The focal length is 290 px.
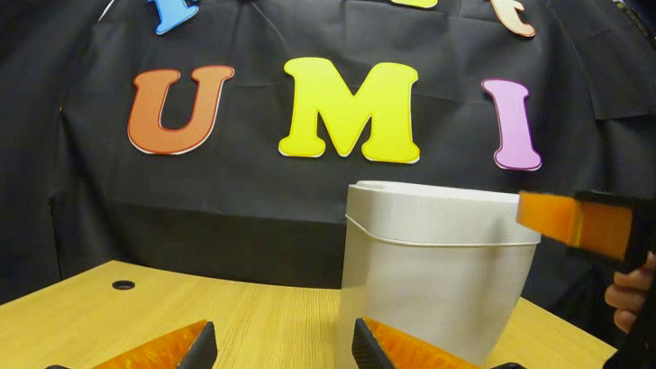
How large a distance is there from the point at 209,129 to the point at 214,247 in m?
0.326

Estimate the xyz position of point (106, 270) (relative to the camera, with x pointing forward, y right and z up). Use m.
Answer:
(0.511, -0.525, -0.225)

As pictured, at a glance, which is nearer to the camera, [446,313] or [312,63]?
[446,313]

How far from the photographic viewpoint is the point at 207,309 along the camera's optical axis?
44.0 cm

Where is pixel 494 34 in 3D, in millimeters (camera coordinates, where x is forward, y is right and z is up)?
(730, 580, 582)

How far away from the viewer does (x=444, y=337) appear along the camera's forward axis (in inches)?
8.82

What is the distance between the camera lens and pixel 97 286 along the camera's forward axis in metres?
0.414

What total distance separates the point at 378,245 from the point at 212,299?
0.419m

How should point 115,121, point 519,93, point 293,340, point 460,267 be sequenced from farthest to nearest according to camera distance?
point 519,93
point 115,121
point 293,340
point 460,267

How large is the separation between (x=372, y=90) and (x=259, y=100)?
28.4cm

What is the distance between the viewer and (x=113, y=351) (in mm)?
238

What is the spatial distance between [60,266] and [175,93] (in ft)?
2.177

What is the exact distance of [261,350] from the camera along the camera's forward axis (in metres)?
0.334

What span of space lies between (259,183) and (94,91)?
59.3 centimetres

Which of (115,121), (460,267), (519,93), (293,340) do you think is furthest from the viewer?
(519,93)

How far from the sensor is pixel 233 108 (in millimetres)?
660

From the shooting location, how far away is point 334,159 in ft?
2.236

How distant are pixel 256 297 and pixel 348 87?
0.596 m

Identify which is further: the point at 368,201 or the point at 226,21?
the point at 226,21

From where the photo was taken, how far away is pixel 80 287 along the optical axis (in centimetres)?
38.4

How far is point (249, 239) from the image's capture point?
634 millimetres

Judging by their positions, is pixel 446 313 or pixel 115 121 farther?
pixel 115 121

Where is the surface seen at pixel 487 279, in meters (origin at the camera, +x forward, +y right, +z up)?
(0.223, 0.150, -0.093)
